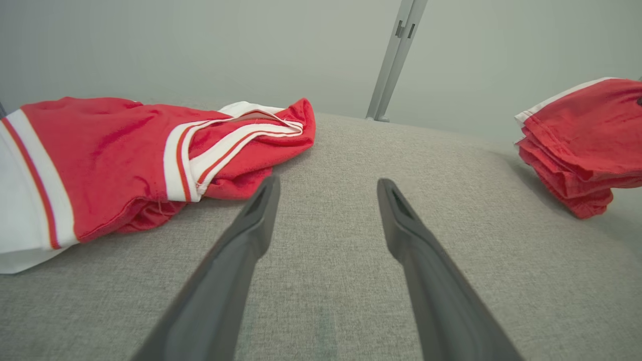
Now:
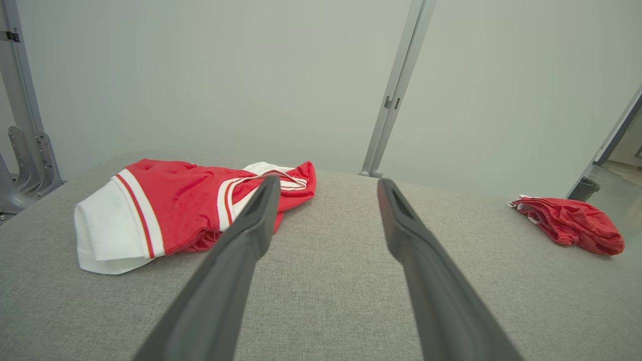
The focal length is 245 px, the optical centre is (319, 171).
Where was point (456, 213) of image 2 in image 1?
[491, 163]
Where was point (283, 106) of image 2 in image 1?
[270, 35]
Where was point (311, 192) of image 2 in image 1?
[309, 140]
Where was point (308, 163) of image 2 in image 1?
[304, 101]
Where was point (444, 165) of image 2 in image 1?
[459, 109]
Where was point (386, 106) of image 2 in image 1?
[398, 34]
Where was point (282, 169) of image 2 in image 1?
[269, 109]
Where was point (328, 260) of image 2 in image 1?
[338, 235]
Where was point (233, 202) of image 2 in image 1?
[192, 156]
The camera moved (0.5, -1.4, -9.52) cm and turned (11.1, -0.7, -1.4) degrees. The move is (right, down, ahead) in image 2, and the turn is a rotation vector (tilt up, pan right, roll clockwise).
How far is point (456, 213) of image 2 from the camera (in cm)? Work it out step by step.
Same point in image 1: (491, 163)
Lens distortion: small
Without the rotation = (491, 163) rotated by (-11.1, 0.7, 1.4) degrees = (498, 215)
Shift in x = 498 - 456 = 42 px
Pixels from centre = 498 - 319 = 179 px
Depth = (focal length · move right - pixels from centre · move ahead) / shift = (245 · 0.5 - 179 · (-9.52)) / 42 = (122.5 - (-1704.08)) / 42 = 1826.58 / 42 = 43.5 cm
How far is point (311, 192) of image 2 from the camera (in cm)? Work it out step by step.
Same point in image 1: (309, 140)
Lens distortion: small
Without the rotation = (309, 140) rotated by (-11.1, 0.7, 1.4) degrees = (312, 187)
Shift in y = 187 - 192 = -5 px, too small to triangulate
Estimated depth ≈ 35.5 cm
